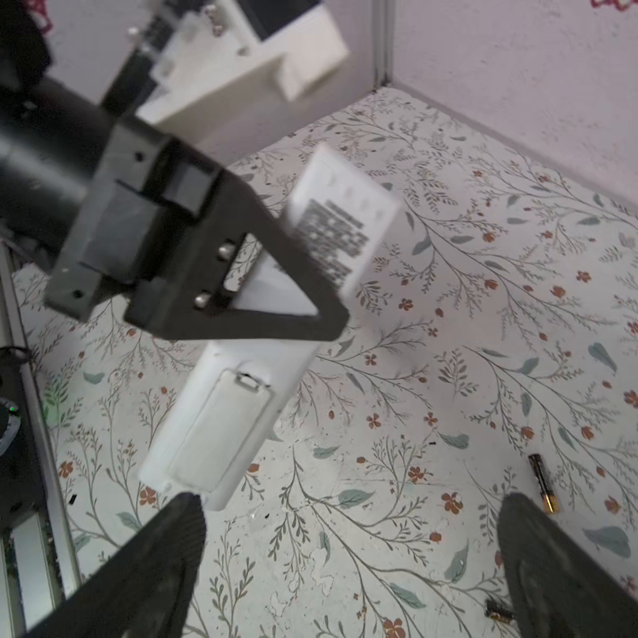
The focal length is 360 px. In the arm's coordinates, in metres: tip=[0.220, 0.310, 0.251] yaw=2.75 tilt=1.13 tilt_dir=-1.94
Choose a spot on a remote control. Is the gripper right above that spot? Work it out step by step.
Remote control: at (226, 426)
Where the gripper would land: (364, 573)
Offset right in the image ≈ -0.063 m
Offset up in the image ≈ 0.047 m
Image right, in the arm's axes = (cos(yaw), sin(yaw)) = (cos(2.75), sin(2.75)) = (-0.924, 0.382)
Image up, in the arm's axes = (-sin(yaw), cos(yaw)) = (-0.382, -0.924)
Move = offset right · image right + offset up · image up = -0.063 · (-0.924, 0.382) + 0.047 · (-0.382, -0.924) = (0.040, -0.067) m
Goal = tip + move = (0.220, 0.310) + (0.040, -0.067) = (0.260, 0.243) m
Distance to move = √(0.040² + (-0.067)²) = 0.078 m
Lined up (within 0.02 m)? 0.078 ≥ 0.02, so no
